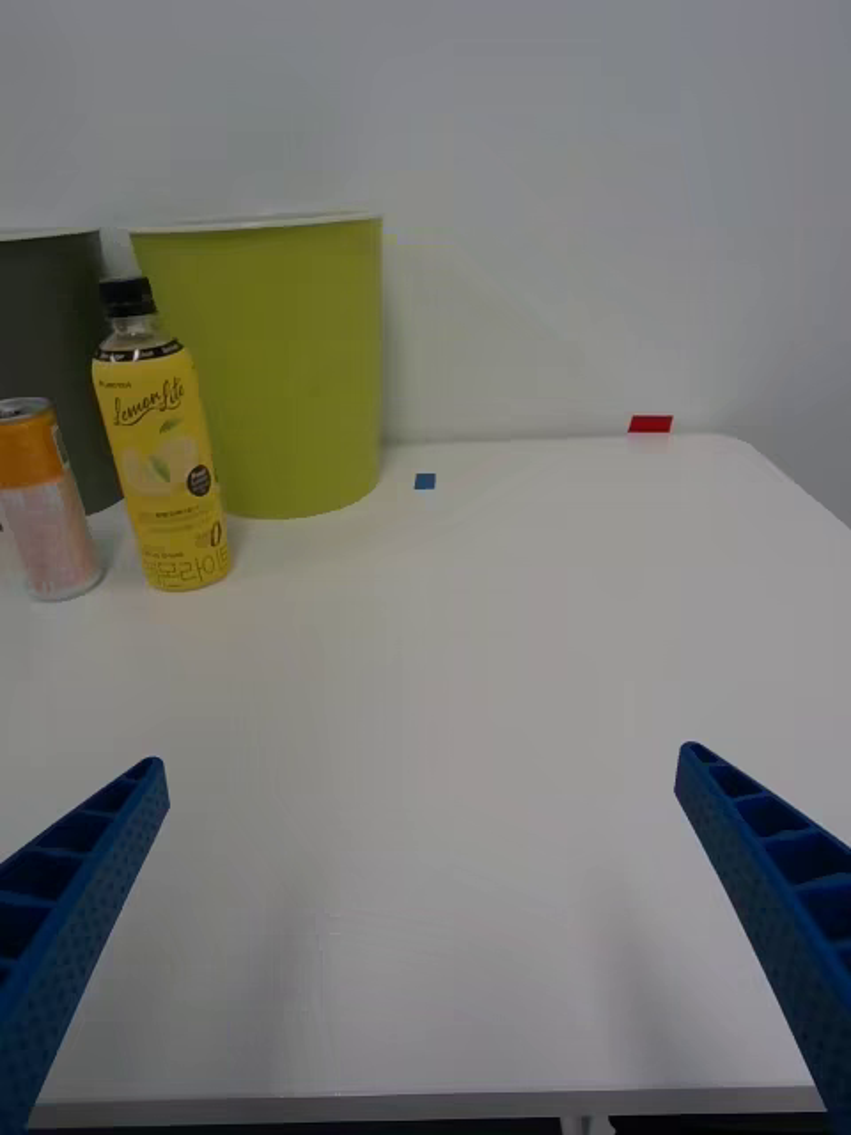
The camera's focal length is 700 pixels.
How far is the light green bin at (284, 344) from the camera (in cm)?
55.1
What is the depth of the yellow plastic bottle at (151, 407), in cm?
45.3
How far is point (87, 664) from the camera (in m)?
0.425
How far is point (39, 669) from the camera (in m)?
0.421
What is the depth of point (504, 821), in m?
0.309
